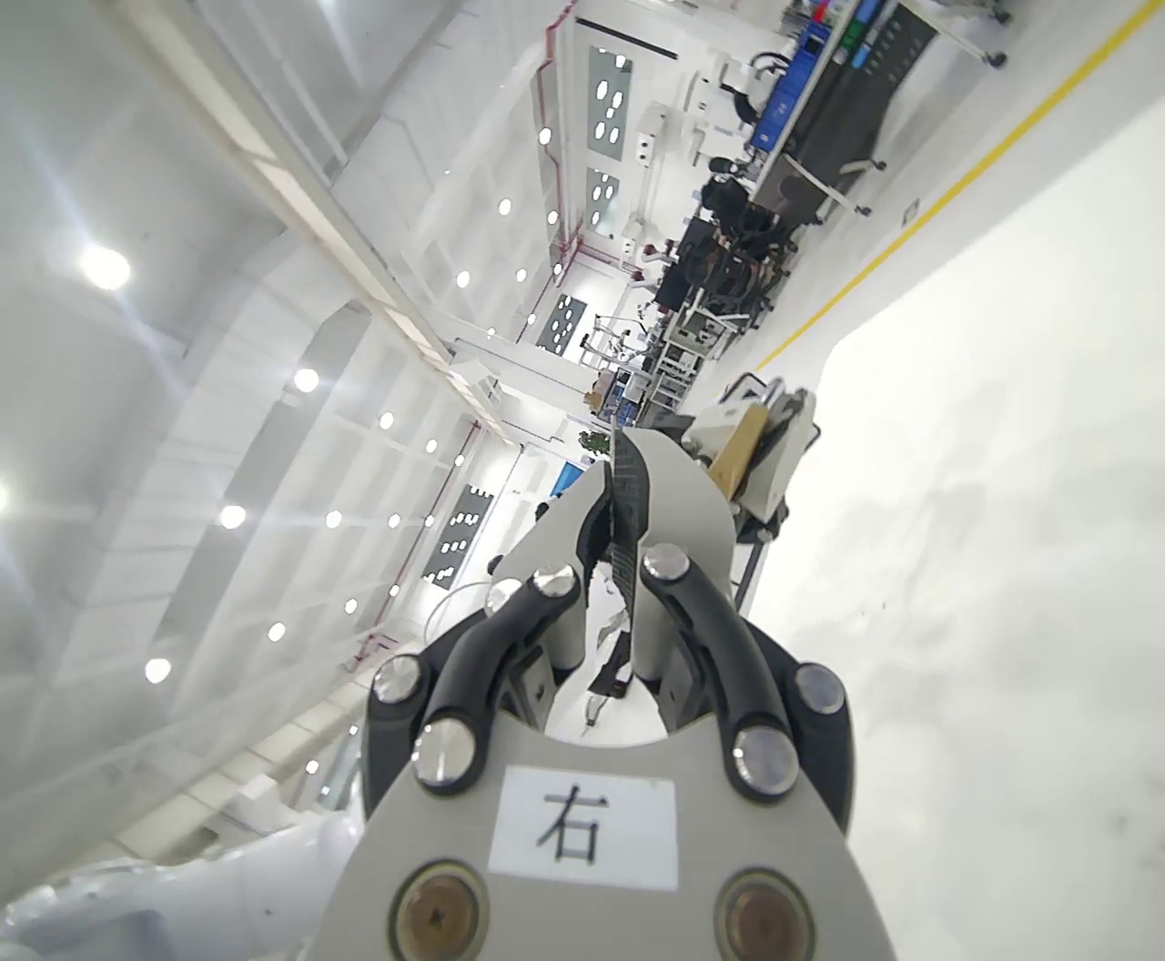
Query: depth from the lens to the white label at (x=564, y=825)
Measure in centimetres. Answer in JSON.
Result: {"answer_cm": 5.0}
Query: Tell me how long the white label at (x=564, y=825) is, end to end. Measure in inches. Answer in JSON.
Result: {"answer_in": 0.8}
